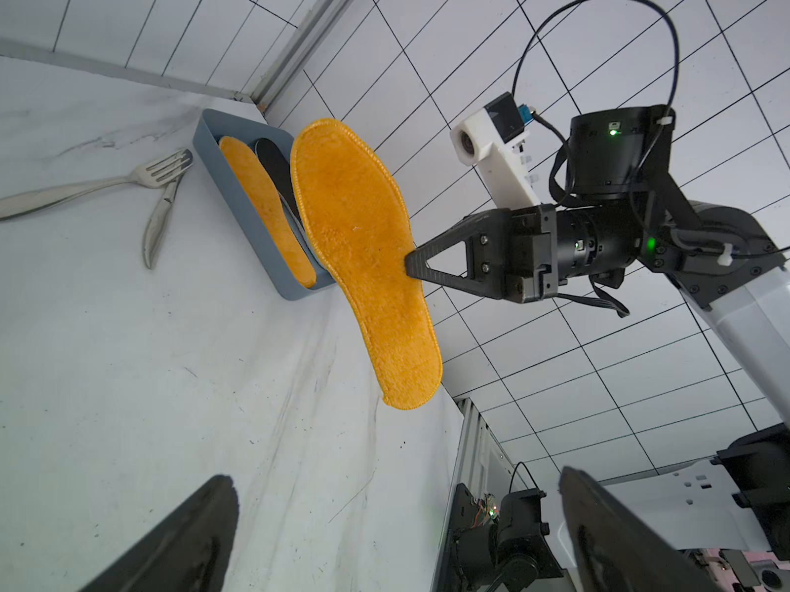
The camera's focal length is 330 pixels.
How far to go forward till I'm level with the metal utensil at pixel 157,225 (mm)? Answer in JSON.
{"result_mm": 287}

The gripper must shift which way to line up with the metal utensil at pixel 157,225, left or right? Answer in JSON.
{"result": "left"}

